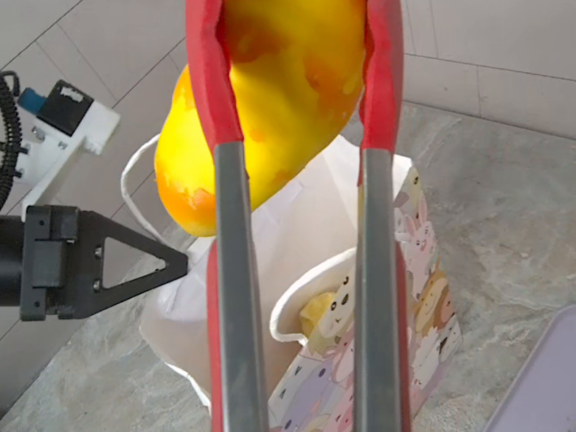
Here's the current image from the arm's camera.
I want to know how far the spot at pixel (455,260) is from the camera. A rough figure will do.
about 59 centimeters

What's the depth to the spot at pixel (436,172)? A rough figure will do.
about 67 centimeters

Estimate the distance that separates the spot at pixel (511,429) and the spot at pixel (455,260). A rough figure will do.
about 19 centimeters

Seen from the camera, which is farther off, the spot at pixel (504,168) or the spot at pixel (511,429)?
the spot at pixel (504,168)

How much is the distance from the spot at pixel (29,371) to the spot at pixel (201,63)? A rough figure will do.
about 81 centimeters

